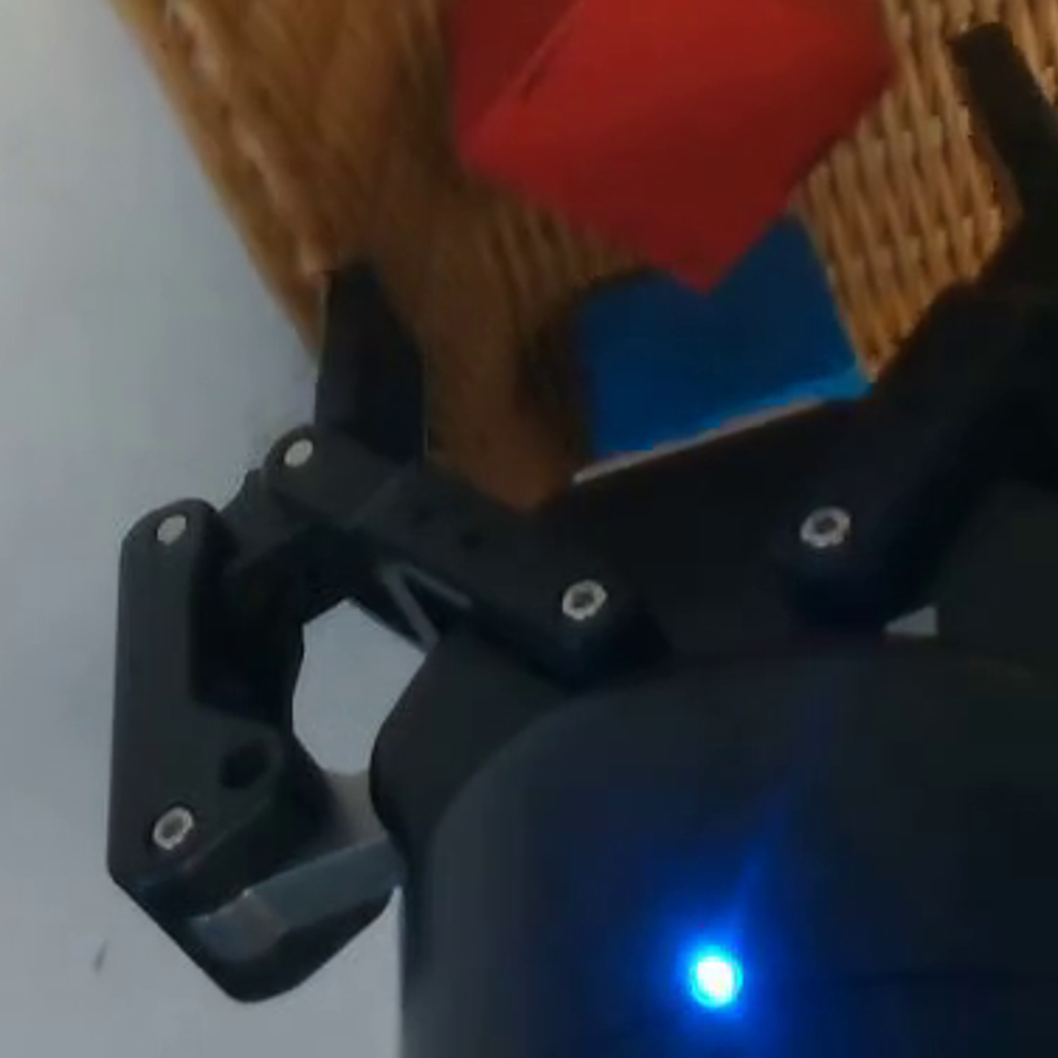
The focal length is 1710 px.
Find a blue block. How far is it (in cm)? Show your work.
Location: (682, 367)
Endpoints: (584, 369), (833, 305)
Apparent size = √((833 - 584)² + (369 - 305)²) = 257 px
True size ≈ 4.8 cm
Distance from the camera = focal length × true size / apparent size = 1710 × 4.8 / 257 = 31.9 cm
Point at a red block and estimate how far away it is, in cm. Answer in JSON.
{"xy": [668, 29], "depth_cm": 25.1}
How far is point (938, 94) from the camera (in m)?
0.322
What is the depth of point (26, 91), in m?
0.325
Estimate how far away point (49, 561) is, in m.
0.411
